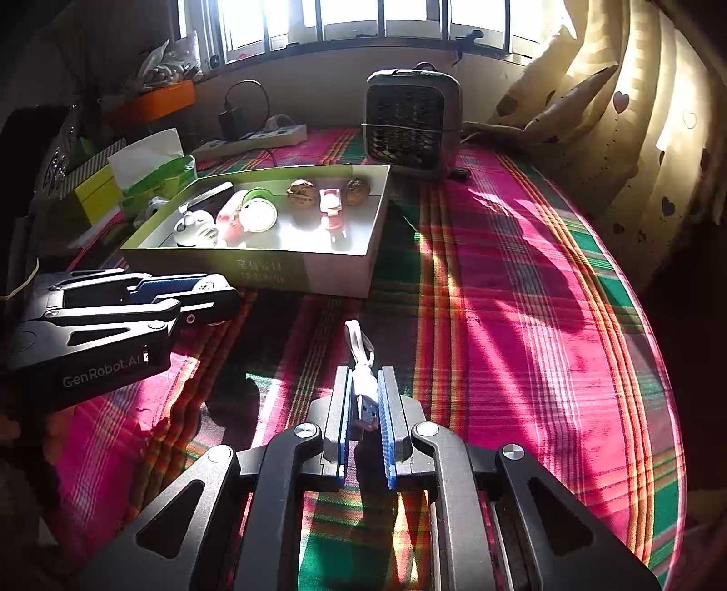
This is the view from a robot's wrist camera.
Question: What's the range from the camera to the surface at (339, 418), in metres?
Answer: 0.086 metres

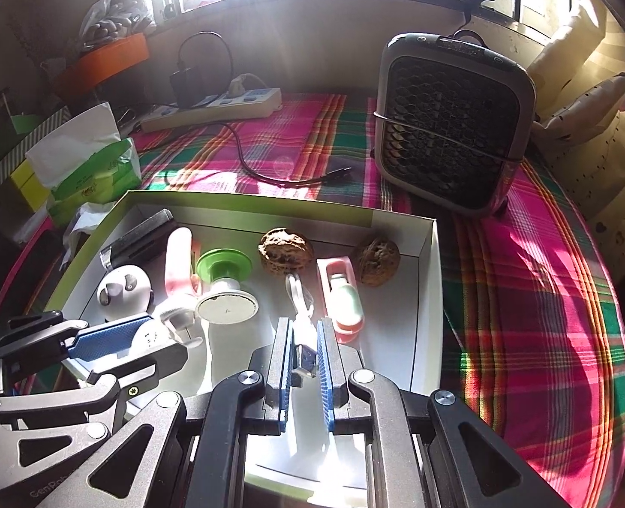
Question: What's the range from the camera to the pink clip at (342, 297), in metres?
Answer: 0.128 metres

